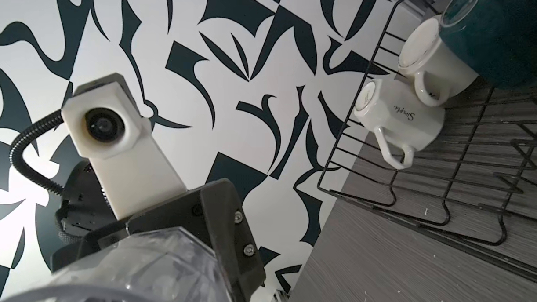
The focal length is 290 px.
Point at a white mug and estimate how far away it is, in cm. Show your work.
Location: (405, 125)
Edges: (358, 96), (428, 144)
Span in the image = sqrt((428 - 358)**2 + (144 - 96)**2) = 85 px
Real span ~ 12.2 cm
Distance = focal length * real span / span in the image = 290 * 12.2 / 85 = 41.6 cm
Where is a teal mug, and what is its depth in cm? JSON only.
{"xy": [508, 33], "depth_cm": 30.4}
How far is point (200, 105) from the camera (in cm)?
64.5
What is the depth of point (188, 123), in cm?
65.0
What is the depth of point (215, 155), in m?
0.67
